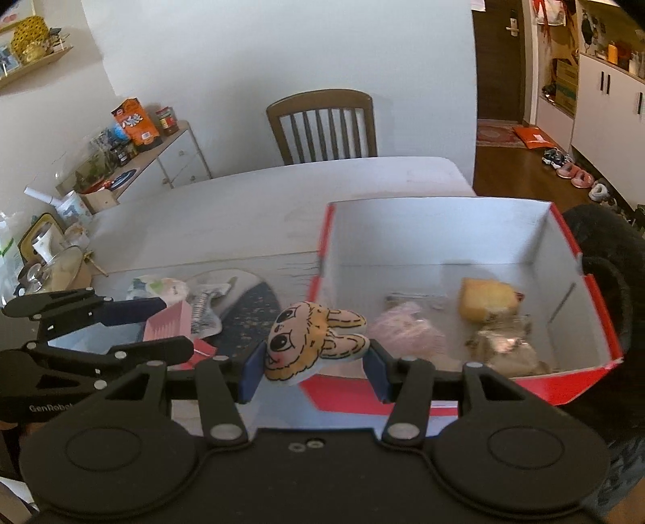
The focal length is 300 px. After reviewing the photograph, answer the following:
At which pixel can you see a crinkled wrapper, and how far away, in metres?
(504,347), 0.242 metres

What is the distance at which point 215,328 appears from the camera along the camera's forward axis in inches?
15.17

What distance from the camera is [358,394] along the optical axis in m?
0.23

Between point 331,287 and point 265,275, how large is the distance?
0.15 m

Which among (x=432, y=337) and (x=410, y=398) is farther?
(x=432, y=337)

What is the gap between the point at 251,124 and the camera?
1211 millimetres

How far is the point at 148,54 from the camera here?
91.8 cm

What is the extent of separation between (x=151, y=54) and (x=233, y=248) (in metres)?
1.20

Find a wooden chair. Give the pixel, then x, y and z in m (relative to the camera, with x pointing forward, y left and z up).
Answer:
(322, 125), at (1.182, -0.024, 0.644)

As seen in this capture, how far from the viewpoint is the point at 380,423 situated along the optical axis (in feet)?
0.89

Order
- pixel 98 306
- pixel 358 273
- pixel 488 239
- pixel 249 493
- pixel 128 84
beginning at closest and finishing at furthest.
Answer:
pixel 249 493 → pixel 98 306 → pixel 488 239 → pixel 358 273 → pixel 128 84

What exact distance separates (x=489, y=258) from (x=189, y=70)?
1.35 metres

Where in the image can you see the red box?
(564, 387)

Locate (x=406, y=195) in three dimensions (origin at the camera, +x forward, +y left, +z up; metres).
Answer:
(0.506, -0.159, 0.141)

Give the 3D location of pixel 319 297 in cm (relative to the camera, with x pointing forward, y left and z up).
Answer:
(27.1, -0.2, -2.0)

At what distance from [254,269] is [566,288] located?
42.8cm

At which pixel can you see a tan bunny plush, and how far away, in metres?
[310, 342], 0.127 metres

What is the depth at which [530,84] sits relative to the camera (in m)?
1.83

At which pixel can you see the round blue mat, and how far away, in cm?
[250, 306], 41.1 cm

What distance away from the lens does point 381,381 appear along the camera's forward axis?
0.329ft

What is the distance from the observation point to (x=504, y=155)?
6.290ft

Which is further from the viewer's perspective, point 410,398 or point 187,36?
point 187,36

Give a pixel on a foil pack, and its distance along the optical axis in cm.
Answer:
(203, 308), 40.5 cm
